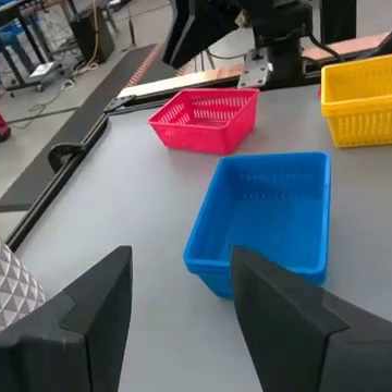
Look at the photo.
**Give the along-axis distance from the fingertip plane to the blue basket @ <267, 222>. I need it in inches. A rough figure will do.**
11in

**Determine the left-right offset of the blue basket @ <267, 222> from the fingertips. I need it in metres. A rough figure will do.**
Right: 0.12m

